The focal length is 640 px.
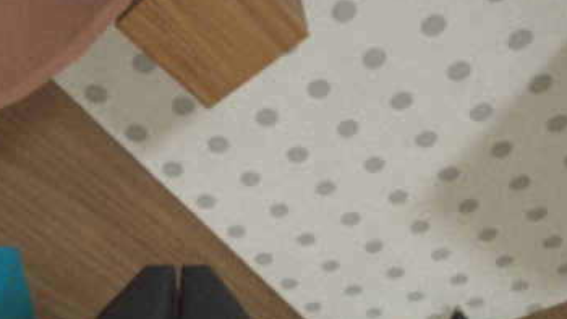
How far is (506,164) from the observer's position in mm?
210

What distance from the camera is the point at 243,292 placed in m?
0.25

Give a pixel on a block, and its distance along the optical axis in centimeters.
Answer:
(216,4), 13.3 centimeters

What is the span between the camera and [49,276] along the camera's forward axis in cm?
23.2

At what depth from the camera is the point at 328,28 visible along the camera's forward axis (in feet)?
0.56

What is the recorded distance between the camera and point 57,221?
214 millimetres

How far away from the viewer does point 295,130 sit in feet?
0.64

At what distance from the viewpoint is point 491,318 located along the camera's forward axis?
0.27m

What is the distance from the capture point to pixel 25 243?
0.723 ft
